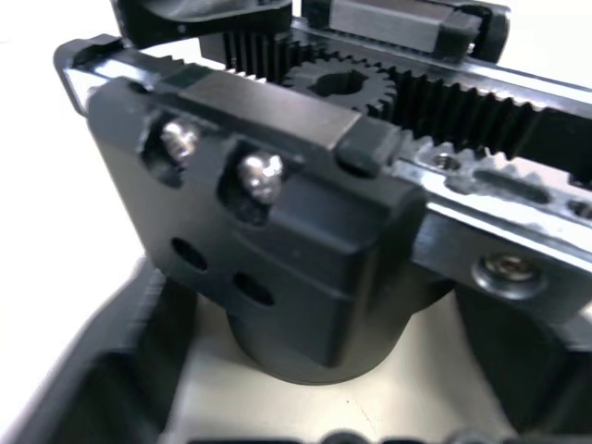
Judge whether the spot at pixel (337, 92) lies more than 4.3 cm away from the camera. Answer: yes
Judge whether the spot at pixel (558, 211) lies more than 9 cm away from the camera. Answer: no
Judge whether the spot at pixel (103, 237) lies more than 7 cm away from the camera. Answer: yes
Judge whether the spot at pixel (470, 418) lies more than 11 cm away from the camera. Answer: no
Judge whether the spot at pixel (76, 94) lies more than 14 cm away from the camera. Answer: no
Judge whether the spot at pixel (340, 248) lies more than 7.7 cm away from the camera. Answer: no
